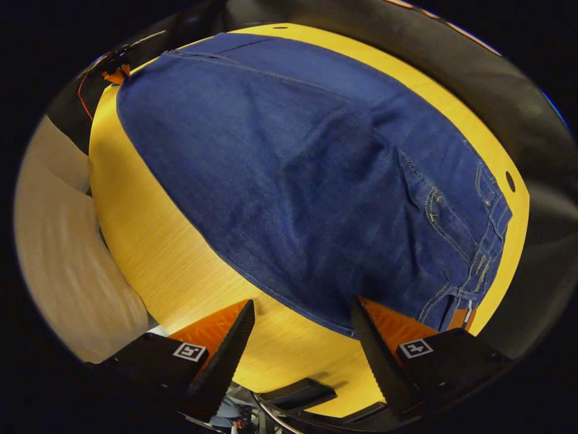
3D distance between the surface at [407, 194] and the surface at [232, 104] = 8.8in
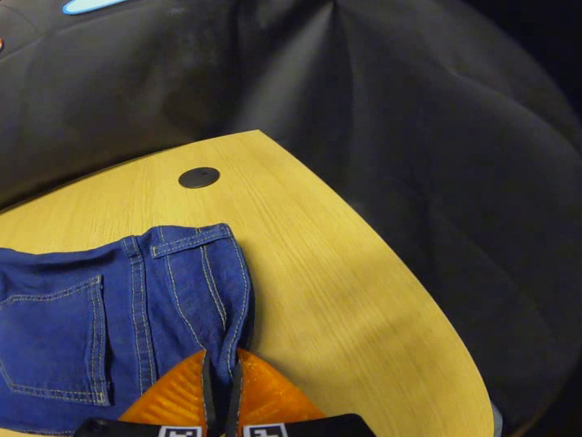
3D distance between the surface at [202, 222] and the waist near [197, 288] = 4.2in
